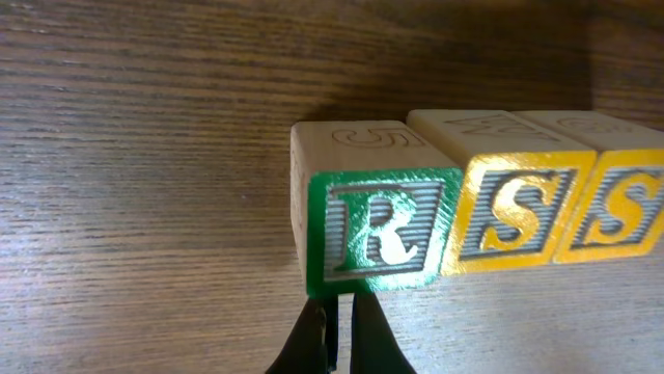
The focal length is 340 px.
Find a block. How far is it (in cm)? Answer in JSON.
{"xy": [526, 165], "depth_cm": 6.7}
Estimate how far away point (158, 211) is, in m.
0.089
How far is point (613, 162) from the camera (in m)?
0.071
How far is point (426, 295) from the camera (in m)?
0.126
